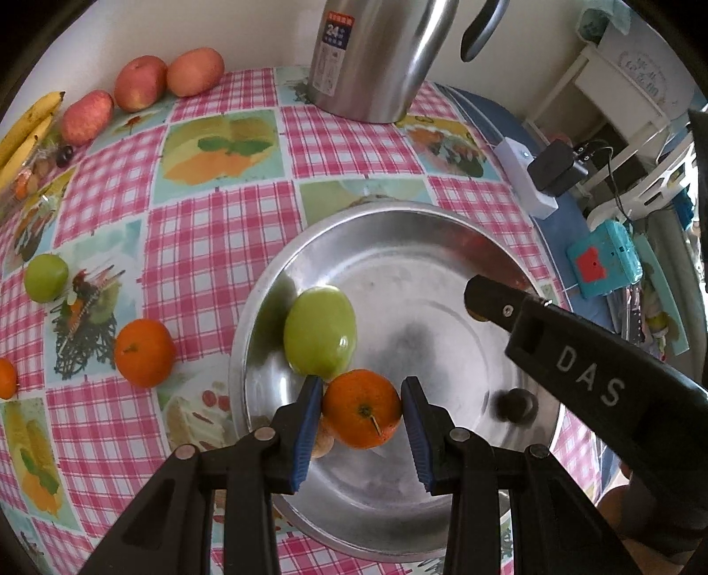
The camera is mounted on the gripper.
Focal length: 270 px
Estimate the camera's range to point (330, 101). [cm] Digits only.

22.0

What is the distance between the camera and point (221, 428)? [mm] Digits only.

134

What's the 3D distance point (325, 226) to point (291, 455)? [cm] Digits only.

12.1

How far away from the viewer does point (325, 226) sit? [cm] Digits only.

15.0

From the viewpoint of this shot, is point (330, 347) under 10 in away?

Yes

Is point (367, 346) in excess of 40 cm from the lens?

No

